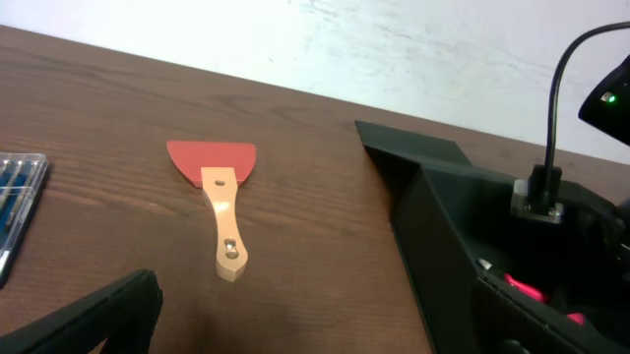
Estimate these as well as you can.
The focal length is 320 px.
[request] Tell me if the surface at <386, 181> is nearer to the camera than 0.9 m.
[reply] yes
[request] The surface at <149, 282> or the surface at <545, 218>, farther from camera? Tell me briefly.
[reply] Farther: the surface at <545, 218>
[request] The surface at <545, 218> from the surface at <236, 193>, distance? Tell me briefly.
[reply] Roughly 0.297 m.
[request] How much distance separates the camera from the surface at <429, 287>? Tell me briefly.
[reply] The surface at <429, 287> sits about 0.272 m away.
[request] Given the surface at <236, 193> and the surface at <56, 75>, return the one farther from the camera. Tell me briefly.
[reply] It's the surface at <56, 75>.
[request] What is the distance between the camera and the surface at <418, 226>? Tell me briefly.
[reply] 0.303 m or so.
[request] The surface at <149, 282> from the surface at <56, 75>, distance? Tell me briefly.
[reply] I'd say 0.477 m.
